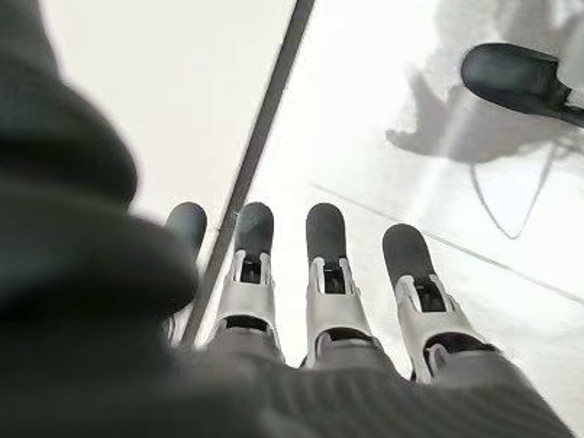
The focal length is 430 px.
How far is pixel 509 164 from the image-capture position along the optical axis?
1.822ft

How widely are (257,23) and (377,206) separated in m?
0.291

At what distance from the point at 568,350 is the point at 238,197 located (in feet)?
1.523

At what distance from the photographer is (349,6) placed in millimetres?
617

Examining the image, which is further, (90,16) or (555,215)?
(555,215)

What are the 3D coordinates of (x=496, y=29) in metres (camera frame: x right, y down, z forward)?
(0.250, -0.233, 0.553)

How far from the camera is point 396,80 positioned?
0.598 m

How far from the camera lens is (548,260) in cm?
54.4

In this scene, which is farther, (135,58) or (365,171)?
(365,171)

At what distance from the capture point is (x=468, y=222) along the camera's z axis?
22.60 inches

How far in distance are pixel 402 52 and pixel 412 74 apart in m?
0.033

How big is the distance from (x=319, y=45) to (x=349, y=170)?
0.623 ft

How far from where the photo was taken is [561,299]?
0.540 m

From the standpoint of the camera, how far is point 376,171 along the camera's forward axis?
61.3cm

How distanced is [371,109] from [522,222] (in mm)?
236

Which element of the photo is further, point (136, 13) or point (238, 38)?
point (238, 38)

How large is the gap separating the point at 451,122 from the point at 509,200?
0.120 meters

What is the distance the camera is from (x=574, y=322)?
0.536 metres

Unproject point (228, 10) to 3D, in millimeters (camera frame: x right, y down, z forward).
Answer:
(-73, -237, 479)

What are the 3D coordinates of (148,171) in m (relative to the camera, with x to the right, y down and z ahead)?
(-0.162, -0.053, 0.469)

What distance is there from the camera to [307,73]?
0.643 meters
